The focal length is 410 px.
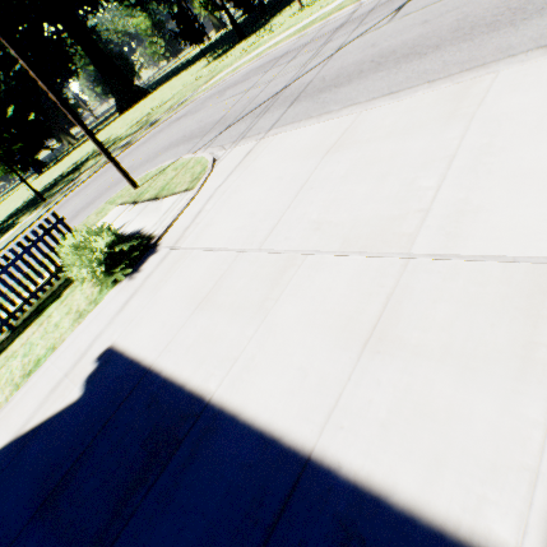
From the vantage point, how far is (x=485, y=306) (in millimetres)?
2995

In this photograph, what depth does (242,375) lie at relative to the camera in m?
3.88

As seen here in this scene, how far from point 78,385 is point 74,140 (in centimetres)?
7342

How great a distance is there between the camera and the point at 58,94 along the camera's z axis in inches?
397

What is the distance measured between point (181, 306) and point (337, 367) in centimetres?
271

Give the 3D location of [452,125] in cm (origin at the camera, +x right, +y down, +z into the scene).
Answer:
(210, -177, 472)

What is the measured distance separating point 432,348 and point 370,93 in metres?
5.55

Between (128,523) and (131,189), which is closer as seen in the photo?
(128,523)

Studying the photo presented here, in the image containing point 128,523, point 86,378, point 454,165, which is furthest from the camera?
point 86,378

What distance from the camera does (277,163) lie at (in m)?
7.03

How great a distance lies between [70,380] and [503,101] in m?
6.46

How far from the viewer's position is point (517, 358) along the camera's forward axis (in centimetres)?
264

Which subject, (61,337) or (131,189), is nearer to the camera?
(61,337)

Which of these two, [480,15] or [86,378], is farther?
[480,15]

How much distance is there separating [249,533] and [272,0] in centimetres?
6187

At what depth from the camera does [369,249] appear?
413 centimetres

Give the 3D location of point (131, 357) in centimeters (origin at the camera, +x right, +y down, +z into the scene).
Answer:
(-178, 102, 521)

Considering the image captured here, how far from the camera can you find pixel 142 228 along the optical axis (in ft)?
28.2

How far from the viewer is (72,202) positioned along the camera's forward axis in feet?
58.1

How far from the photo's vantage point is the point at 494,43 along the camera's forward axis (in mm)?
5762

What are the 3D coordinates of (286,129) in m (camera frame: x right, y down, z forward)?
(0.26, -3.02, 8.18)

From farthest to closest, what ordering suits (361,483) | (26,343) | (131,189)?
(131,189) > (26,343) > (361,483)

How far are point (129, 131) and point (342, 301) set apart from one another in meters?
27.5
